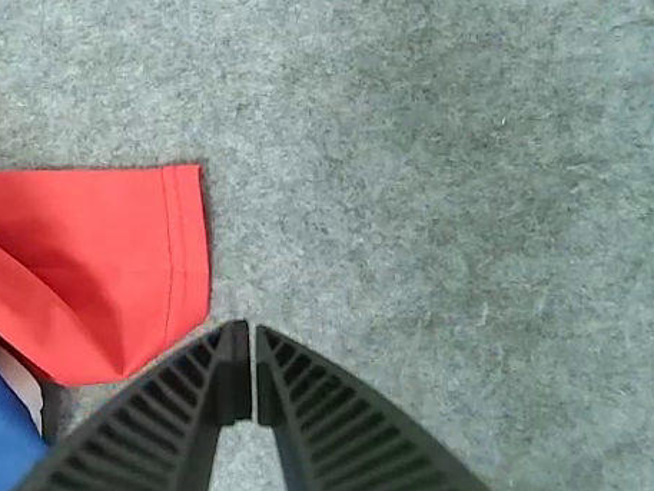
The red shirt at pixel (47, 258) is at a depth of thirty centimetres.
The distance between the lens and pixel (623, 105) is thirty centimetres.
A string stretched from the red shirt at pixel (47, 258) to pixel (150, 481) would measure twenty-four centimetres.
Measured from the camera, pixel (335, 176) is thirty centimetres away.
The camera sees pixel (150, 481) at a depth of nine centimetres.
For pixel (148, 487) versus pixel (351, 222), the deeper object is pixel (351, 222).
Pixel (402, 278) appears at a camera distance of thirty centimetres.
